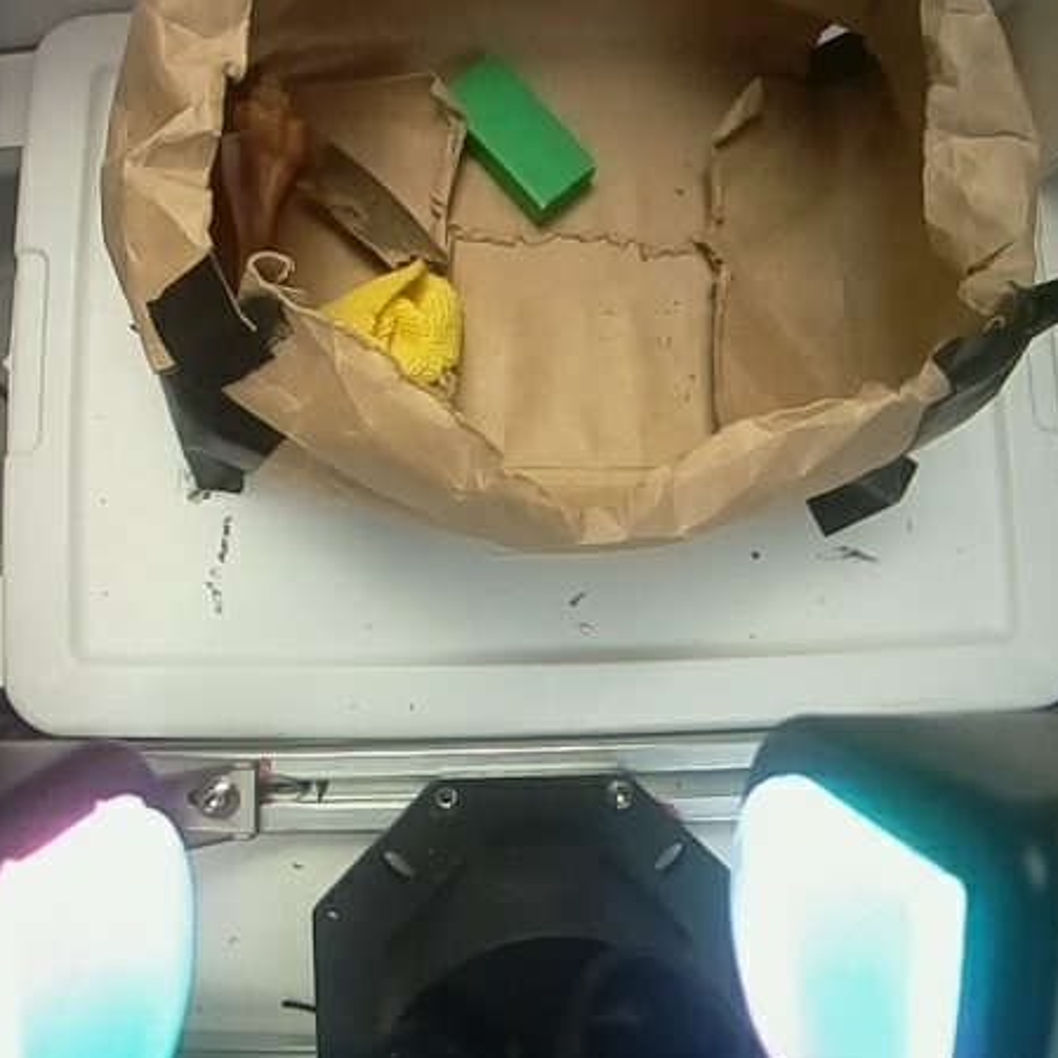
> will need to grip the green block, how wide is it
approximately 3.4 centimetres
